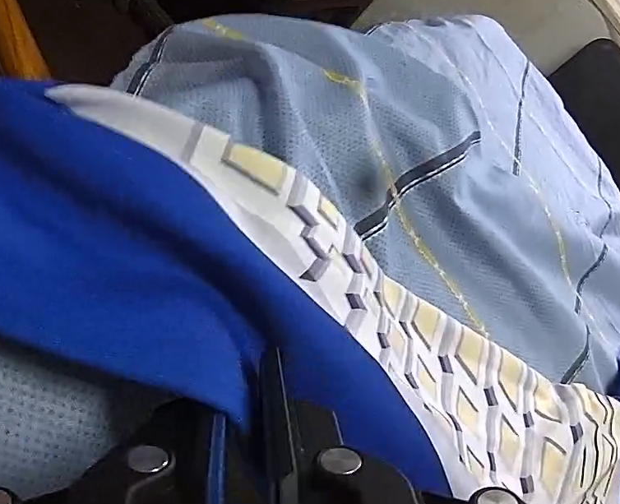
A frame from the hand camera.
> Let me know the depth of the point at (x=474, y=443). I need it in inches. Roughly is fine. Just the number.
8
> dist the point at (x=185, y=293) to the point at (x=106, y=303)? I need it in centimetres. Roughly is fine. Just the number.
2
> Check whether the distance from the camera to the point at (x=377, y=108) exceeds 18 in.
No.
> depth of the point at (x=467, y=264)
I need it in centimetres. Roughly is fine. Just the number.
26
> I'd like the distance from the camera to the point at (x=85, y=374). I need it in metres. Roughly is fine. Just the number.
0.11
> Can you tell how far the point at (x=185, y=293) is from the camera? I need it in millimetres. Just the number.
117
